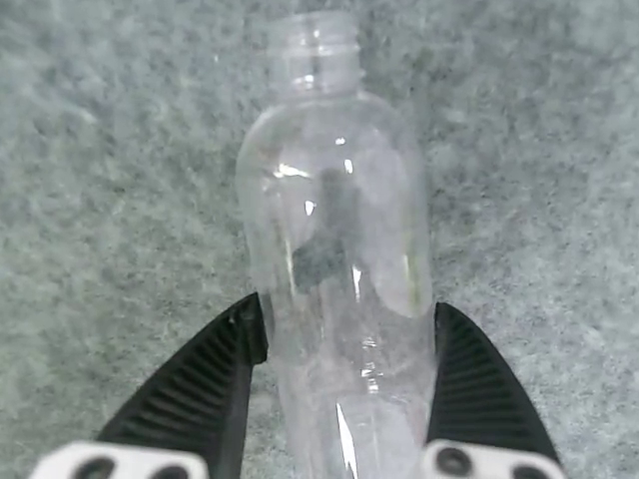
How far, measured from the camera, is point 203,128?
11.6 centimetres

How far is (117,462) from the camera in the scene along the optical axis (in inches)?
2.79

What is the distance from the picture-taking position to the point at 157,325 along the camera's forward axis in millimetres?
133

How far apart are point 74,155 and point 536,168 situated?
0.405 ft

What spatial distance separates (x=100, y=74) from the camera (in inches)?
4.34

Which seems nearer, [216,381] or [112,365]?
[216,381]

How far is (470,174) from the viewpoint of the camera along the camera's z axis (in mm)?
125

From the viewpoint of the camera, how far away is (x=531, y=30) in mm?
114

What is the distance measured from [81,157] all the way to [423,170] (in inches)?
3.53

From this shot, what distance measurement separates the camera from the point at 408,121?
0.12 m

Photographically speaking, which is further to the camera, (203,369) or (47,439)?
(47,439)

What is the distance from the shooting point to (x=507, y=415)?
86 millimetres

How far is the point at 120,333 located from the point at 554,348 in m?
0.14

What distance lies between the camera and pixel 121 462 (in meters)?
0.07

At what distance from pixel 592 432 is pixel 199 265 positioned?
14.6 cm

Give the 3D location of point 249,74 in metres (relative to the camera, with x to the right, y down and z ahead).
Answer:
(-0.020, -0.042, 0.113)

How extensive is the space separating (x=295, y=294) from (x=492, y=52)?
3.21 inches

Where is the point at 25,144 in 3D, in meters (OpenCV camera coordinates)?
(-0.077, -0.024, 0.114)

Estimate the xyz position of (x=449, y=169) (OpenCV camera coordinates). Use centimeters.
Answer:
(3.4, -2.0, 12.4)

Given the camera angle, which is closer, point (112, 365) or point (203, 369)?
point (203, 369)

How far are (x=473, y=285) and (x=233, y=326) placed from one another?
0.07m
